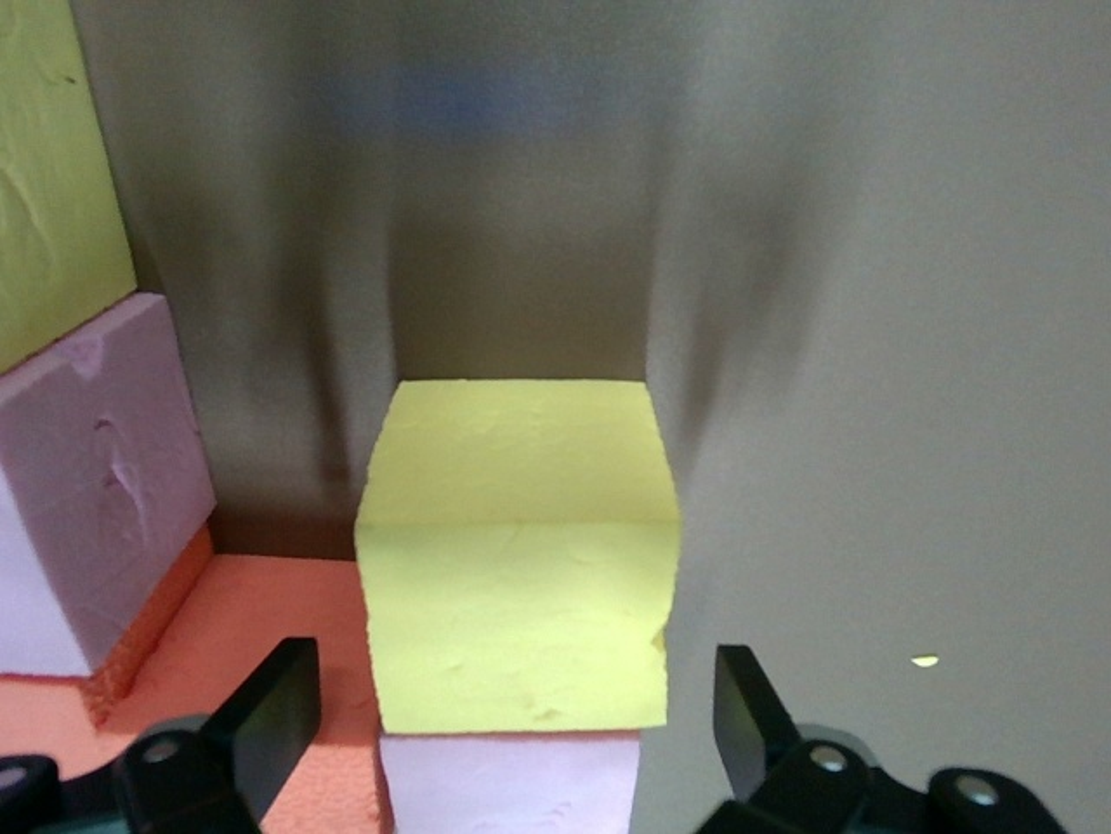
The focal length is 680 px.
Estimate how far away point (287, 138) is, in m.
0.143
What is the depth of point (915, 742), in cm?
24.4
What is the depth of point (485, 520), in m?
0.117
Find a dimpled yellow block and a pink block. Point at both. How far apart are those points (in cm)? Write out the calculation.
Dimpled yellow block: pixel (518, 525), depth ≈ 11.7 cm
Pink block: pixel (106, 487), depth ≈ 14.1 cm
Gap across the image ≈ 8.9 cm
Depth gap = 14.1 - 11.7 = 2.4 cm
Total distance = √(gap across the image² + depth gap²) = √(8.9² + 2.4²) = 9.2 cm
